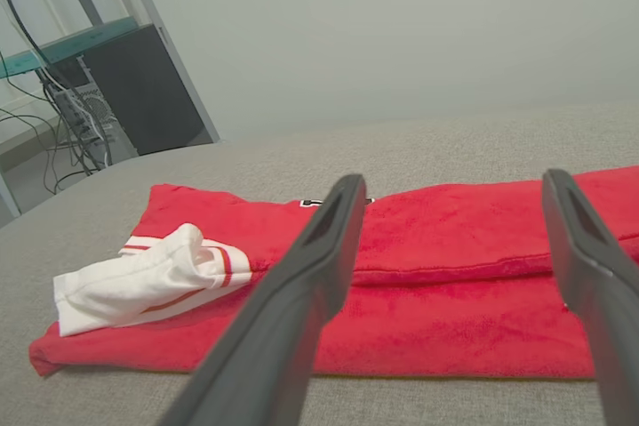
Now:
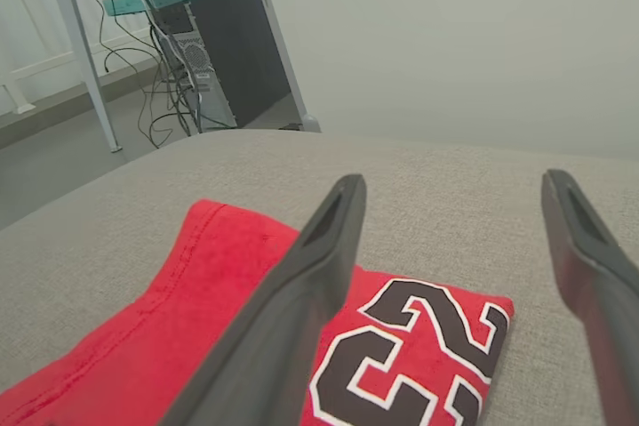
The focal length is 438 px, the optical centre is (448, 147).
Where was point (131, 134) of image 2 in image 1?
[35, 198]
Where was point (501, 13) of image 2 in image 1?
[380, 20]
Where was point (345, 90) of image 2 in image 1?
[255, 109]
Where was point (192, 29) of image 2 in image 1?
[88, 82]
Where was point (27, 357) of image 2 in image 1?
[12, 326]
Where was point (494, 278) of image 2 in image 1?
[378, 190]
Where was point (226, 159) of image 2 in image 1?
[152, 173]
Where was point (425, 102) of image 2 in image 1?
[330, 107]
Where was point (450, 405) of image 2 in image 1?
hidden
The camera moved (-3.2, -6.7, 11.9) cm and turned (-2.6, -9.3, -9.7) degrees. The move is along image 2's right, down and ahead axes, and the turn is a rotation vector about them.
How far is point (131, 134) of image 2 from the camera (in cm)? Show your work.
In image 1: (35, 198)
Lens distortion: too large to triangulate
Depth ≈ 165.3 cm
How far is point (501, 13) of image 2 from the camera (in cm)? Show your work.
In image 1: (380, 20)
Lens distortion: small
Without the rotation = (380, 20) rotated by (2.6, 9.3, 9.7) degrees = (475, -4)
Parallax in x = 475 - 501 = -26 px
Pixels from centre = 475 - 448 = 27 px
Depth = (focal length · move right - pixels from centre · move ahead) / parallax = (438 · (-3.2) - 27 · 11.9) / (-26) = (-1401.6 - 321.3) / (-26) = -1722.9 / (-26) = 66.3 cm
